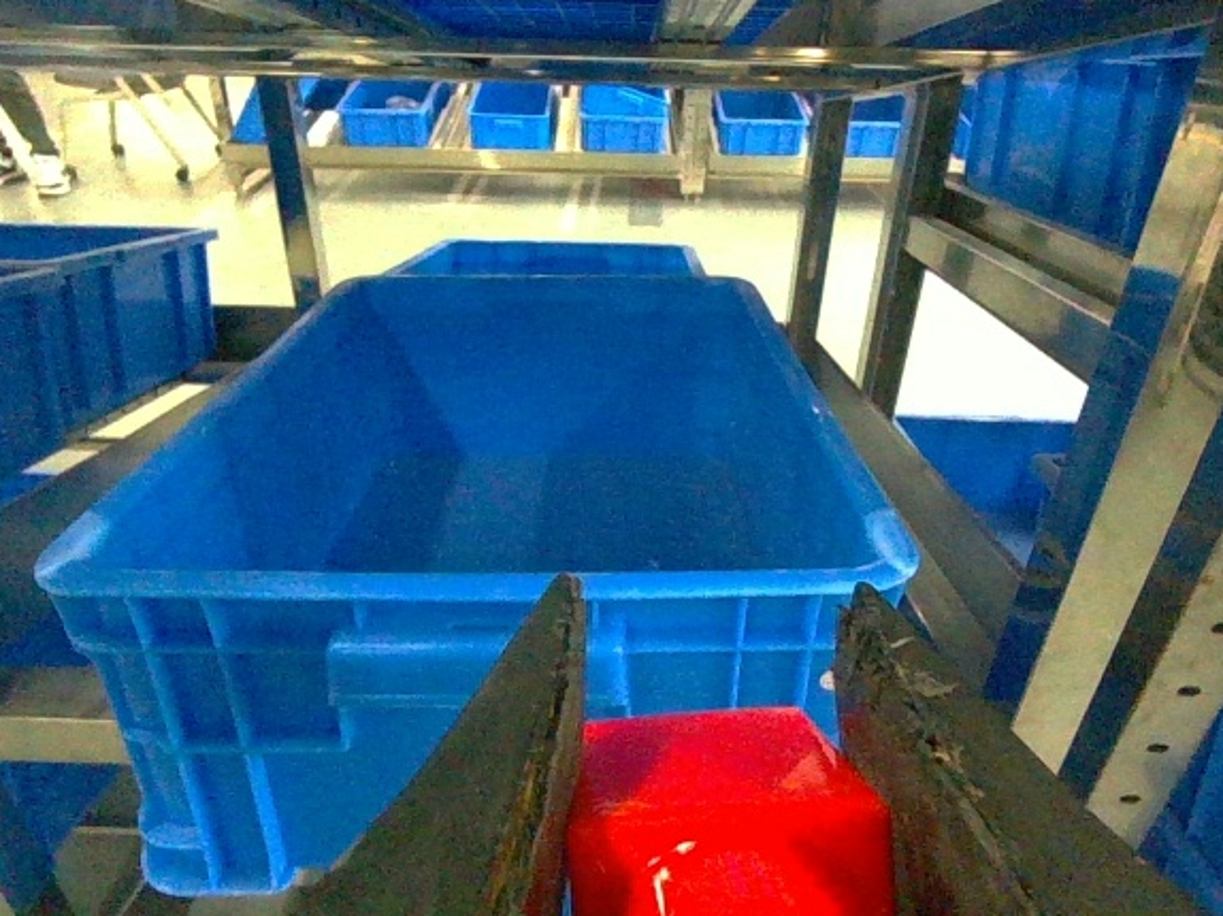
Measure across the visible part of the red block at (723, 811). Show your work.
Physical size ~ 2.6 cm
Opposite edges: (572, 811), (887, 811)
Size in the image = 887 - 572 = 315 px
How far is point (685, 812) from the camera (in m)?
0.081
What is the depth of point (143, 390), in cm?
98.9
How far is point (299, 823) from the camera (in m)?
0.352
